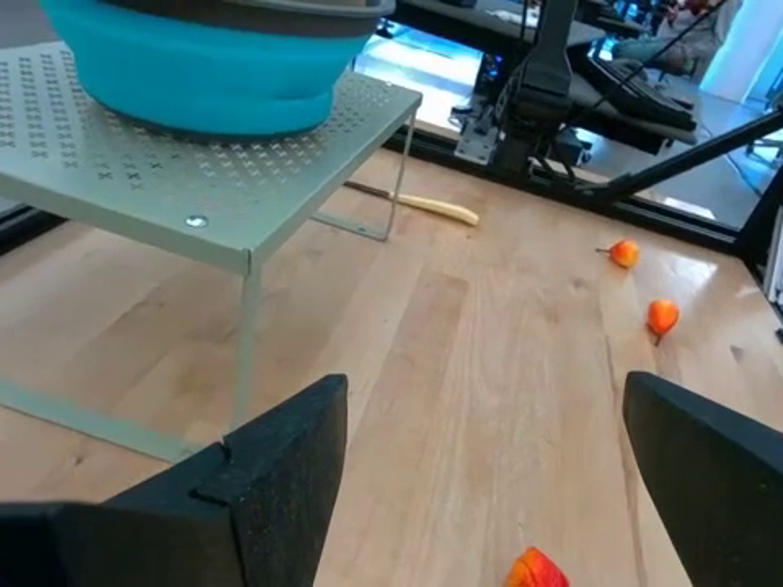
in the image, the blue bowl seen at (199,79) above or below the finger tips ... above
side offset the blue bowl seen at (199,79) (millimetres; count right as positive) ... -122
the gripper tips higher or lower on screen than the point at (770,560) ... higher
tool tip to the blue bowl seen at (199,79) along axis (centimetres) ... 17
